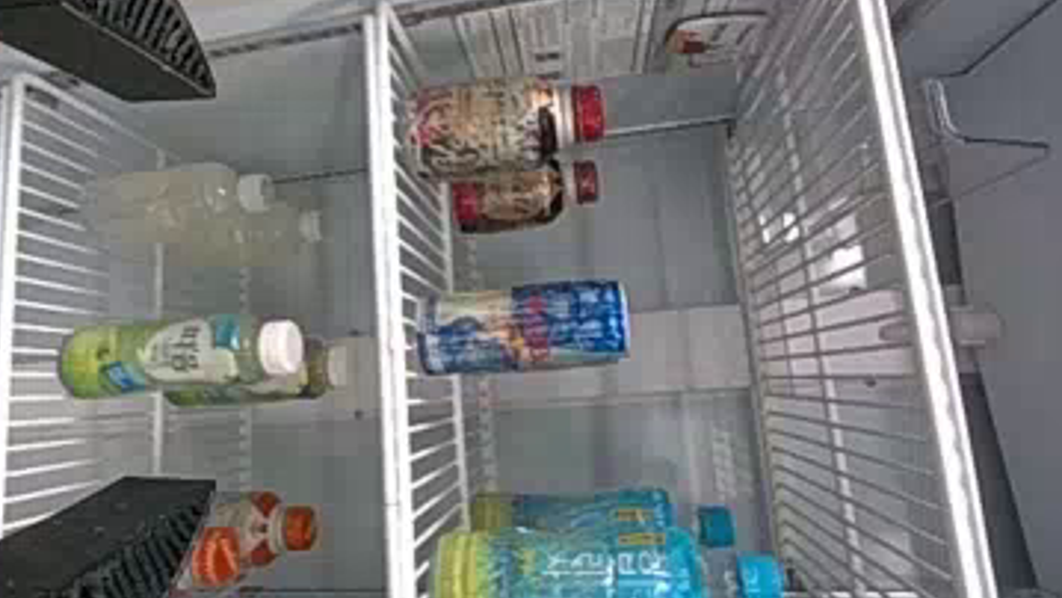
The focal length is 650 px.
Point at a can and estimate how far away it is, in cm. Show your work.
Position in the image: (525, 327)
Opposite edges: (417, 337), (629, 318)
Size in the image = √((629 − 417)² + (337 − 318)²) = 213 px
True size ≈ 13.2 cm
Distance from the camera = focal length × true size / size in the image = 650 × 13.2 / 213 = 40.3 cm
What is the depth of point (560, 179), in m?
0.56
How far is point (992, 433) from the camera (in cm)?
59.5
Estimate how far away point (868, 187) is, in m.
0.37
